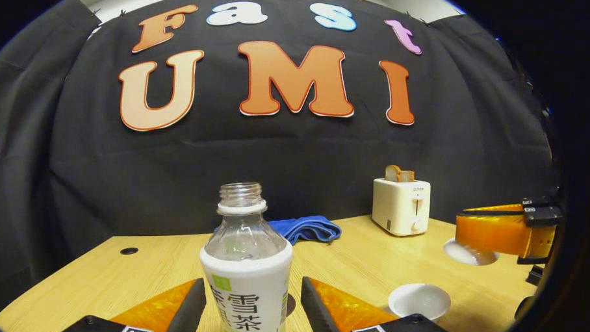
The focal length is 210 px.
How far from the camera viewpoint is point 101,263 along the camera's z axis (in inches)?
10.27

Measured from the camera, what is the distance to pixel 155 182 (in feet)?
1.59

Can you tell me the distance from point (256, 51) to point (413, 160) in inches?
25.72

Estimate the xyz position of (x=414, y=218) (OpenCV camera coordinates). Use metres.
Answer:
(0.330, 0.142, 0.480)

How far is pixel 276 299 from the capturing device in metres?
0.10

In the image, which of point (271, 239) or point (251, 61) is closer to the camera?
point (271, 239)

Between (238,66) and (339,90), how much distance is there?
1.053 feet

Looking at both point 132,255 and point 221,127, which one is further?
point 221,127

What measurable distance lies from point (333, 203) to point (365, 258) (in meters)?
0.30

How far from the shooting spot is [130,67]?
0.47 meters

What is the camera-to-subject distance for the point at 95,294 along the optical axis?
0.15 meters

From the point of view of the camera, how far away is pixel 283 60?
1.892 feet

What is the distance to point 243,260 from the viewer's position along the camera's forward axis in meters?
0.09

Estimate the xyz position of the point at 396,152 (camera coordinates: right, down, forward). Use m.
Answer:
(0.360, -0.065, 0.670)

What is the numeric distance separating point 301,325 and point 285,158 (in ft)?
1.56

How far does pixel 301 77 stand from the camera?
0.59m

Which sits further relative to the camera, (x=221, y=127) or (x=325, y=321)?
(x=221, y=127)
